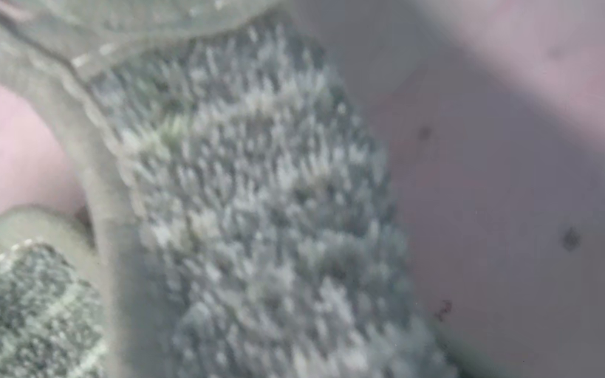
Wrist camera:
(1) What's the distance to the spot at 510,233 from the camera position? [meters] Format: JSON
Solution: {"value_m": 0.095}
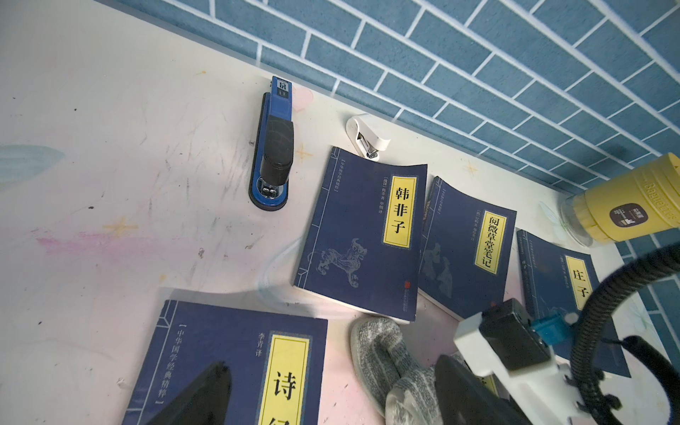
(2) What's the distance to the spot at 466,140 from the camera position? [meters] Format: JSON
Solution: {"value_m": 0.468}
